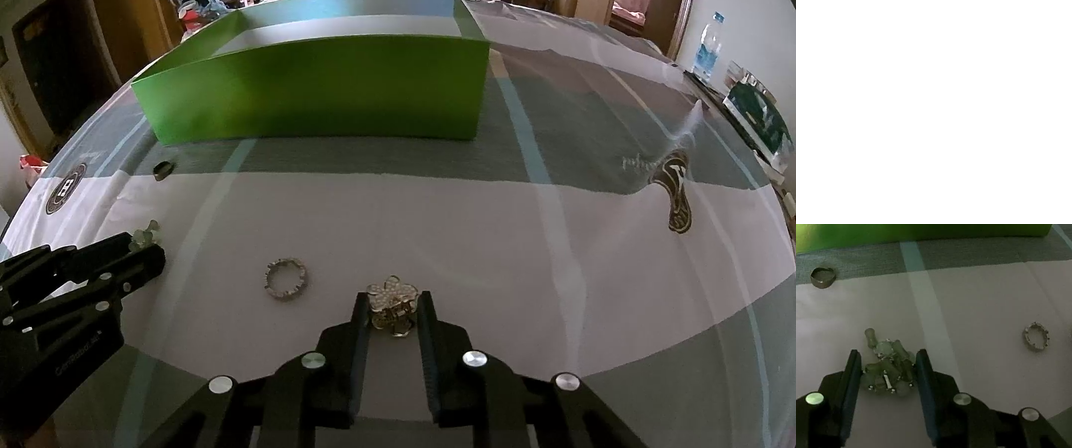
Can you tell how far point <925, 312> is from the camera, in cm?
Answer:
about 15.5 centimeters
Is the separation between point <863, 264> and the camera under 30 centimeters? Return a boolean.
Answer:
true
camera distance: point <804, 243> less than point <839, 361>? Return a boolean.
Answer:
false
Which is further off, point <1054, 329> or point <1050, 382>?
Answer:
point <1054, 329>
Straight-line distance, point <839, 361> to point <804, 243>, in cm?
Answer:
about 10.7 centimeters
Taking depth into account, what's the distance between point <1050, 382> and point <908, 326>, in cm?
Answer:
about 10.6 centimeters
How far does point <908, 326> lie from the point of view of this shot, in cm?
Answer:
about 14.7 centimeters
